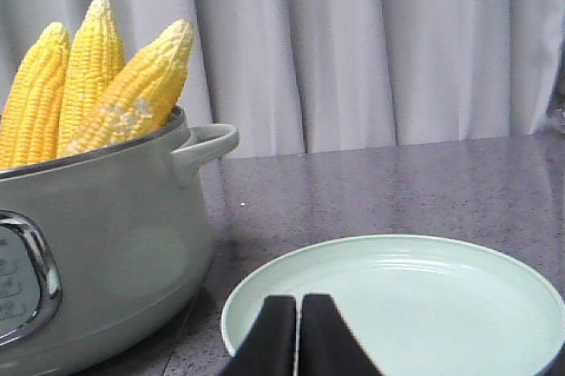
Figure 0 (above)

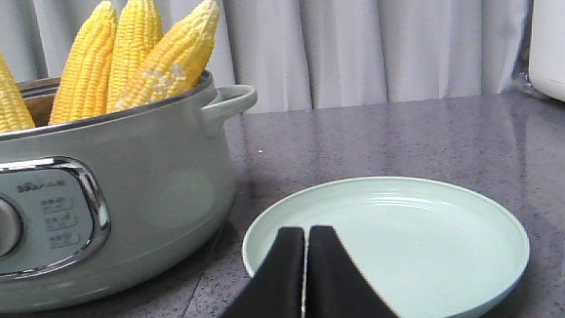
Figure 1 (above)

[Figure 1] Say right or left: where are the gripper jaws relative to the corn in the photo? Right.
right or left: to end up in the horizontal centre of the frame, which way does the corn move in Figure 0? Right.
